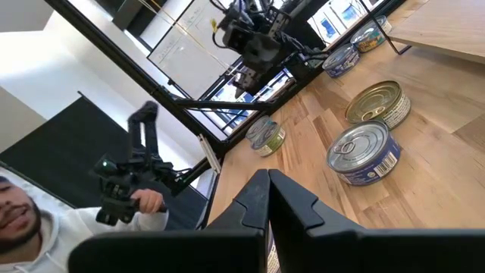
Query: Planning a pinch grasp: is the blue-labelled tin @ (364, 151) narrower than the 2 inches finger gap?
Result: No
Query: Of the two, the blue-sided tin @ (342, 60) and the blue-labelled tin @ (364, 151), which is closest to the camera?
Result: The blue-labelled tin
